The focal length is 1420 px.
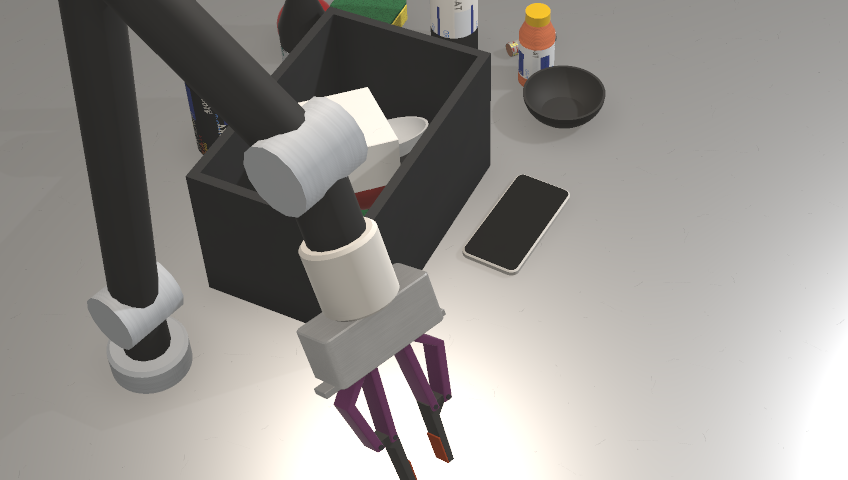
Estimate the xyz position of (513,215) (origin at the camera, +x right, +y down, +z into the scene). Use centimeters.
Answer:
(10.1, -2.8, 159.3)

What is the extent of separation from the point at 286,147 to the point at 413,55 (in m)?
0.567

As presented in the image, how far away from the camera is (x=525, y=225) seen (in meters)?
1.582

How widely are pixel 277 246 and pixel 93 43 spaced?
391mm

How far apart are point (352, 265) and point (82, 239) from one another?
617 mm

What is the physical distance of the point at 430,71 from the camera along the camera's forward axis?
5.191ft

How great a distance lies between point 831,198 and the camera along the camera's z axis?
160.8cm

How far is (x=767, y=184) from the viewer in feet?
5.335

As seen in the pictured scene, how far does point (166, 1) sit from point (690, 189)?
0.784 metres

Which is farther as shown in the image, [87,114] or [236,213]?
[236,213]

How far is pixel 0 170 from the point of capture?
5.510 feet

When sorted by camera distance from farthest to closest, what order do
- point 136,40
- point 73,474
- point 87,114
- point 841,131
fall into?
point 136,40 > point 841,131 > point 73,474 > point 87,114

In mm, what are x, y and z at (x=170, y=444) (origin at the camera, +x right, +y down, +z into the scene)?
(-252, 203, 1405)

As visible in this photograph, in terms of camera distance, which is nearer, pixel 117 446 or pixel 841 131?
pixel 117 446

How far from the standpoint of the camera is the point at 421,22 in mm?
1846

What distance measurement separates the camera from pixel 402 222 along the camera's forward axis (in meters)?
1.448

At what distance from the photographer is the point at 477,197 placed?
162.6cm
